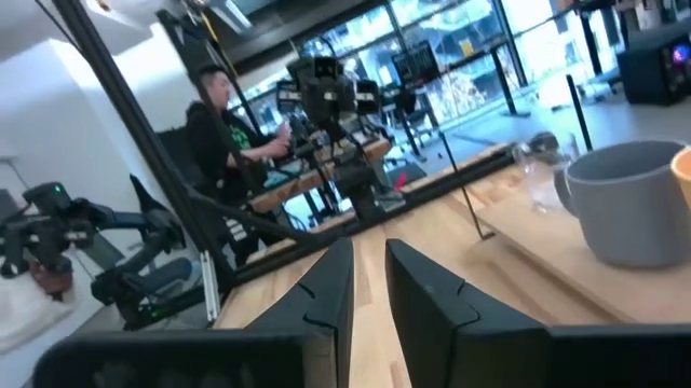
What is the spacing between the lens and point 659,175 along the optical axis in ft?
0.845

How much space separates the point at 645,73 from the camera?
2760mm

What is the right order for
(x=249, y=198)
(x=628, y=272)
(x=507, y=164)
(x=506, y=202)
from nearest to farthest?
(x=628, y=272) < (x=506, y=202) < (x=507, y=164) < (x=249, y=198)

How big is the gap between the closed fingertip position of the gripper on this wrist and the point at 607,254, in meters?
0.303

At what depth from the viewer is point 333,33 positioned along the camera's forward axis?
4385 millimetres

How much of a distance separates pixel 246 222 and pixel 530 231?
22.47 inches

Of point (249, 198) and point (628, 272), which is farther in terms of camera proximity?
point (249, 198)

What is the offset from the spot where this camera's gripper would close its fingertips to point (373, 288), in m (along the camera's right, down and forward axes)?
(0.034, 0.130, 0.444)

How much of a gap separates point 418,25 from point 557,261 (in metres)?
4.515

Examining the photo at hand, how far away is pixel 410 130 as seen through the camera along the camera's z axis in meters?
4.310

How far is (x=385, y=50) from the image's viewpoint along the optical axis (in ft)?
14.282

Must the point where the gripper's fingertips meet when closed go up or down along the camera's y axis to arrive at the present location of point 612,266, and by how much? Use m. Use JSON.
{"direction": "down", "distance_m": 0.048}

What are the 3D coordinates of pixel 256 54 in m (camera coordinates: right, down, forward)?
(-1.107, -1.744, 4.389)

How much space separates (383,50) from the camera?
435.5 centimetres

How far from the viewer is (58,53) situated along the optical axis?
320.3cm

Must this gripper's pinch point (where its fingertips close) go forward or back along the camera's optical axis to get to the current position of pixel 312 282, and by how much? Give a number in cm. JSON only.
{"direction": "back", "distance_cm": 3.5}

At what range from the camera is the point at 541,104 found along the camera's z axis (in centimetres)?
400.1

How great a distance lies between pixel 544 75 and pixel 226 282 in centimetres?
461.5

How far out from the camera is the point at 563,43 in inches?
161.47

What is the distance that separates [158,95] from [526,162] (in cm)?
390.4

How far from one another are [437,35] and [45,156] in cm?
433.5

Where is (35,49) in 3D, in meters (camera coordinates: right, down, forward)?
(-2.799, -1.308, 3.152)

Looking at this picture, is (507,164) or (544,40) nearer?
(507,164)

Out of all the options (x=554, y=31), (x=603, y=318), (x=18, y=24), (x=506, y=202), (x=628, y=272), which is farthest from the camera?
(x=554, y=31)

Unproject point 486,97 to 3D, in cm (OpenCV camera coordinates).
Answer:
(173.6, -118.2, 430.5)

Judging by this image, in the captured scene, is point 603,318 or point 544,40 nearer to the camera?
point 603,318
